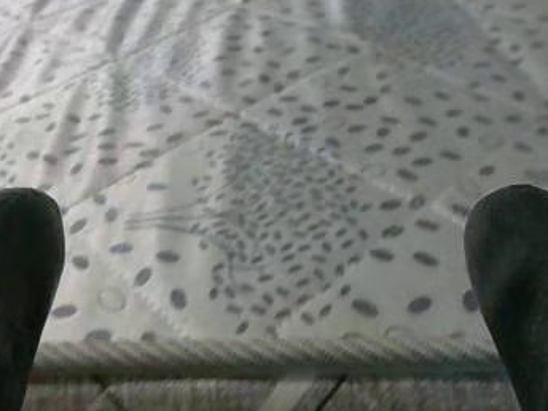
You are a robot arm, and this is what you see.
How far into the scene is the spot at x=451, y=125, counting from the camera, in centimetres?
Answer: 29.1
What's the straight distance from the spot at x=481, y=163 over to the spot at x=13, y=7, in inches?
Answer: 13.5
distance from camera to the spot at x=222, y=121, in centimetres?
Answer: 29.9
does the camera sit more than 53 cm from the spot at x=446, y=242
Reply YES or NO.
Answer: NO
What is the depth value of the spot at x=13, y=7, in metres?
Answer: 0.444
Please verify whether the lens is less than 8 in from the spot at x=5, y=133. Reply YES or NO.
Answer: NO
